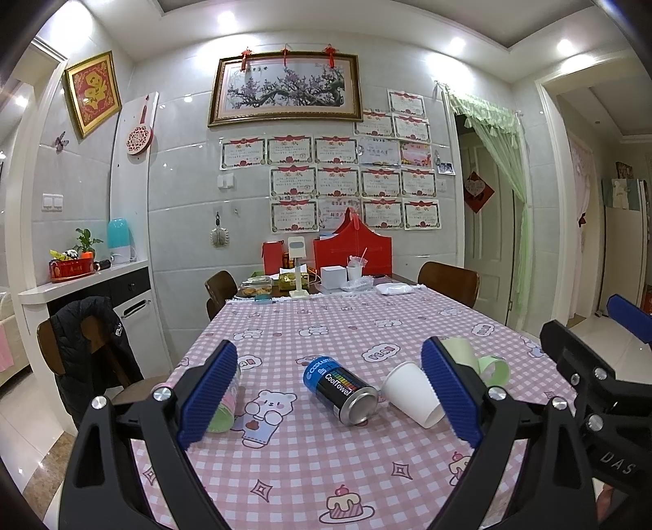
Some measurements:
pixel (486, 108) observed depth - 57 in.
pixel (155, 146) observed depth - 47 in.
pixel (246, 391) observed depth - 15 in.
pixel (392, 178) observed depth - 58 in.
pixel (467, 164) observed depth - 83 in.
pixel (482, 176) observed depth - 79 in.
